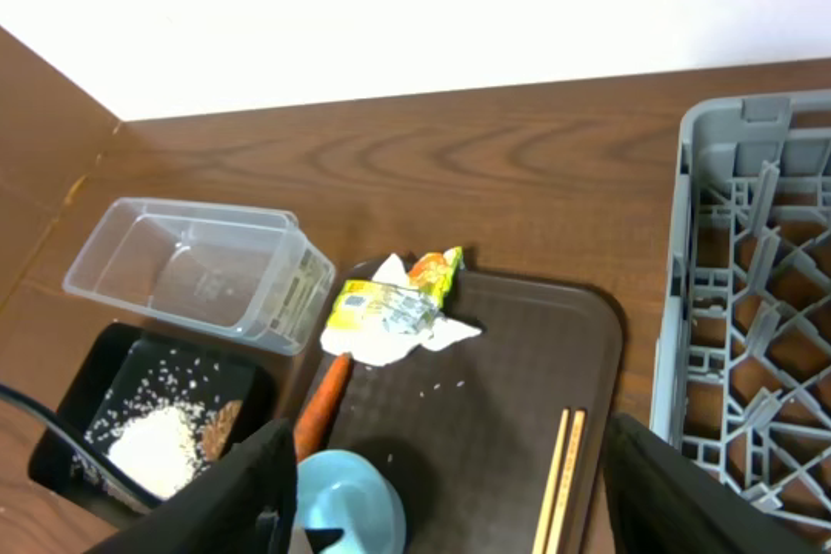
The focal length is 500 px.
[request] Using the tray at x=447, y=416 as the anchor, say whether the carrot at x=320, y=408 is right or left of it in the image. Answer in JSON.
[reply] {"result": "left"}
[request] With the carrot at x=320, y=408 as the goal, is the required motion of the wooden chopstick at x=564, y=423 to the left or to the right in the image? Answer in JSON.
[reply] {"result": "left"}
